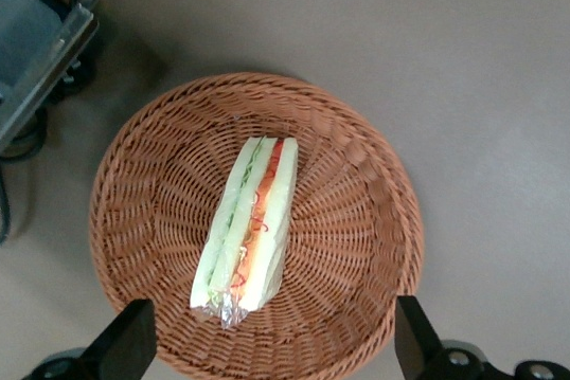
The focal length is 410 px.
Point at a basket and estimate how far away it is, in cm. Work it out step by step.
Location: (356, 235)
Edges: (144, 108), (371, 357)
Size in pixels = √((371 - 144)² + (357 - 108)²) = 337 px
True size ≈ 28.8 cm
Depth = focal length × true size / size in pixels = 410 × 28.8 / 337 = 35.0 cm
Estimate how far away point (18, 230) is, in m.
0.43
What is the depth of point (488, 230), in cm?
38.7
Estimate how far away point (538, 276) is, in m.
0.39
